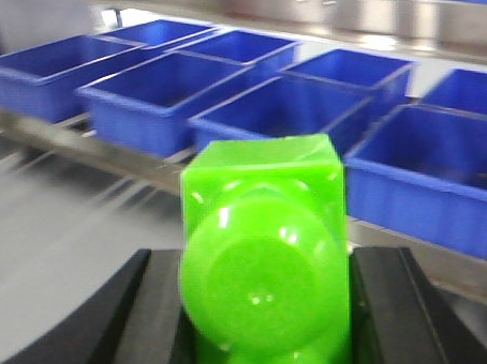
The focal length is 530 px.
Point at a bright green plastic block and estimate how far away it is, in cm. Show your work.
Location: (266, 257)
Endpoints: (181, 279), (347, 273)
Size in the image = sqrt((347 - 181)**2 + (279 - 273)**2) = 166 px
Actual size ~ 3.1 cm
Depth = focal length * actual size / size in the image = 530 * 3.1 / 166 = 9.9 cm
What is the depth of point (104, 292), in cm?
10.0
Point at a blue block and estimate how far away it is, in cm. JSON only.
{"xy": [34, 80], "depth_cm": 167.9}
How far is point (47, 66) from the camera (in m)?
2.032
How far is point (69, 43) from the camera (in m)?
2.113
